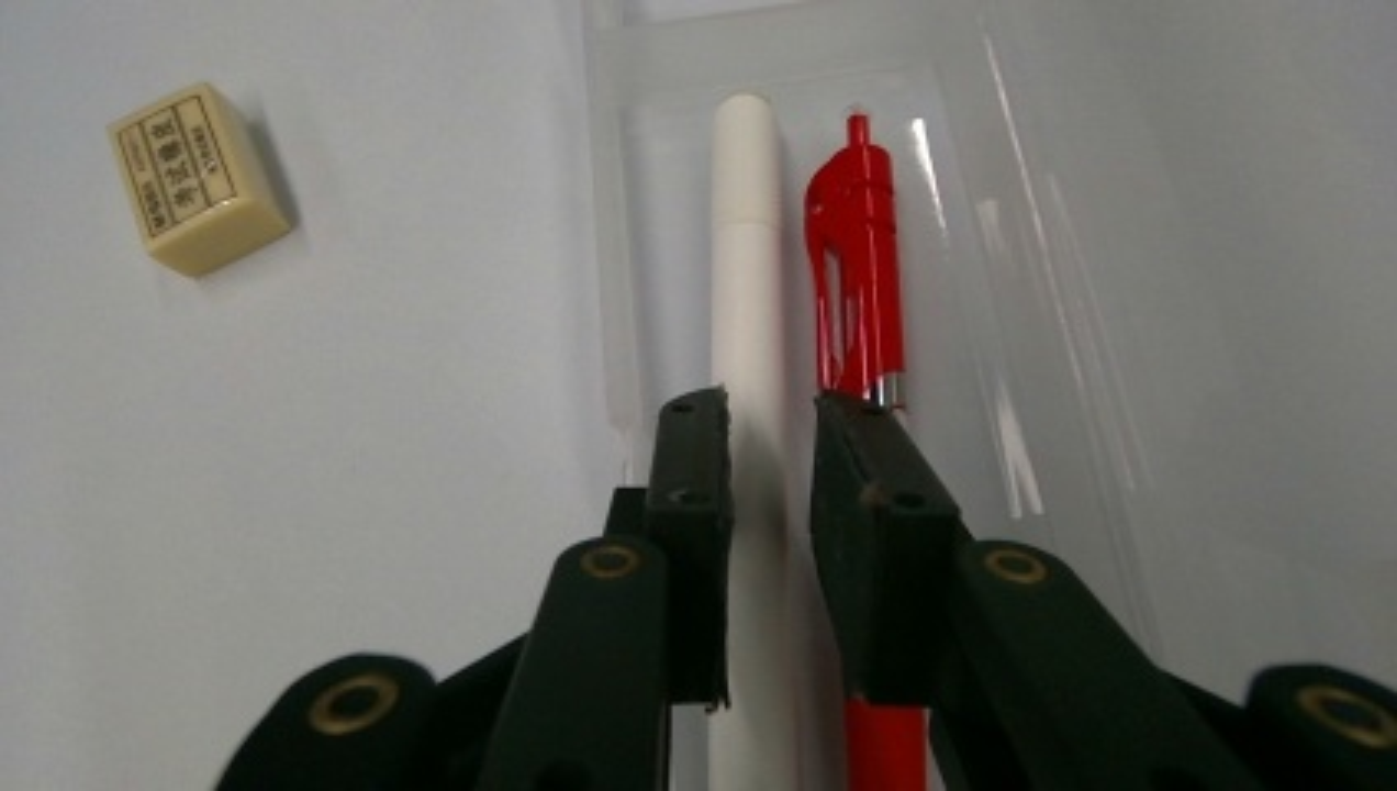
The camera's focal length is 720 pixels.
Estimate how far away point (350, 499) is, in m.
0.130
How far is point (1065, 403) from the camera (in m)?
0.124
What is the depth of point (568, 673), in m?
0.054
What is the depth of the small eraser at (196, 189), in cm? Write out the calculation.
Actual size: about 3.5 cm
Endpoints: (155, 106), (233, 262)
Size in the image = sqrt((233 - 155)^2 + (262 - 106)^2) = 174 px
Distance = focal length * actual size / size in the image = 720 * 3.5 / 174 = 14.5 cm
